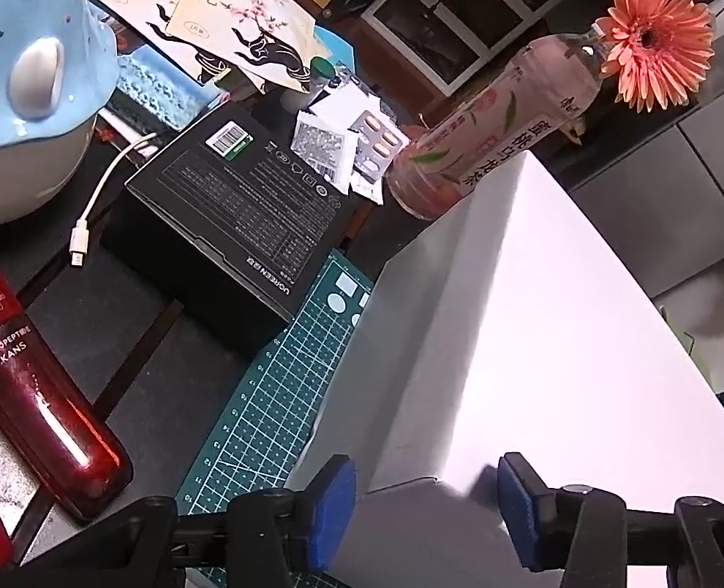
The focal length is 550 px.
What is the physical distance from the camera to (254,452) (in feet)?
0.81

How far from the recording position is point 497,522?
0.15 metres

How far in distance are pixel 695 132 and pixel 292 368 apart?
5.080 ft

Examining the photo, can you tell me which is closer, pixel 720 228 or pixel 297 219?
pixel 297 219

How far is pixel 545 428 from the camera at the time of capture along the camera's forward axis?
0.18m

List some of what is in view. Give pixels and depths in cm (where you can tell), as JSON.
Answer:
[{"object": "white cable", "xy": [78, 237]}, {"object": "large white box", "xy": [518, 328], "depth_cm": 20.6}, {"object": "orange flower", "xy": [654, 39], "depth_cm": 29.3}, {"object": "green cutting mat", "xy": [277, 386], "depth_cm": 27.3}, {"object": "black box", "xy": [244, 215], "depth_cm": 25.7}, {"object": "drink bottle", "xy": [489, 123], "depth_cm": 36.8}]

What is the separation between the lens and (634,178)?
1.51 m

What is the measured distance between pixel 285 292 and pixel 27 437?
13.2 centimetres

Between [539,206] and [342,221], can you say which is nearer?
[539,206]

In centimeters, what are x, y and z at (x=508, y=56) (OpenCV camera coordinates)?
(49.0, -84.7, 174.1)

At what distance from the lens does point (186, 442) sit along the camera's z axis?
0.756 ft

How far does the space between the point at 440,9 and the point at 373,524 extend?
1.93m

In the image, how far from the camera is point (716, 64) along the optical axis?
4.528 feet

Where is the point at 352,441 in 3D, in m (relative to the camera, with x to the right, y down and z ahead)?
(-0.004, 0.059, 0.213)

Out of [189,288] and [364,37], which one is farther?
[364,37]

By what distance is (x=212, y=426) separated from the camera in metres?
0.24

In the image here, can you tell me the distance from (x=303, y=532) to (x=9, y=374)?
13.9cm

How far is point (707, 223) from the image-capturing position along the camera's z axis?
4.866 ft
